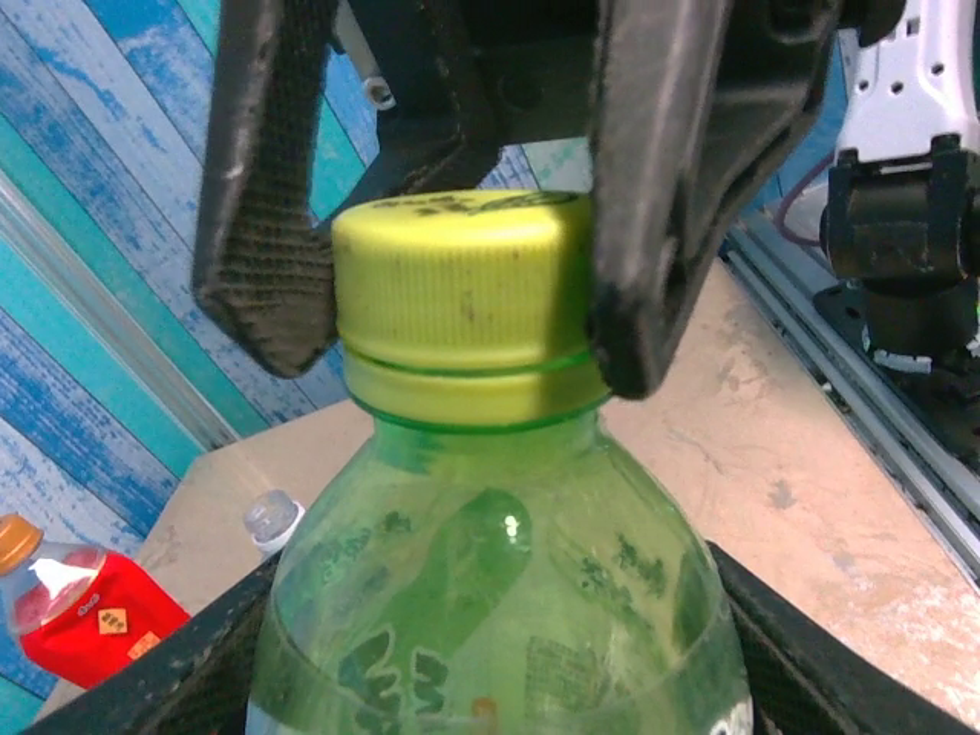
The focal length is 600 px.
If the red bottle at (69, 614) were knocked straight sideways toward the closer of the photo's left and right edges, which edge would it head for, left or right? Left
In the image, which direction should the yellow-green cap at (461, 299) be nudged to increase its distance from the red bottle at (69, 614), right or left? Right
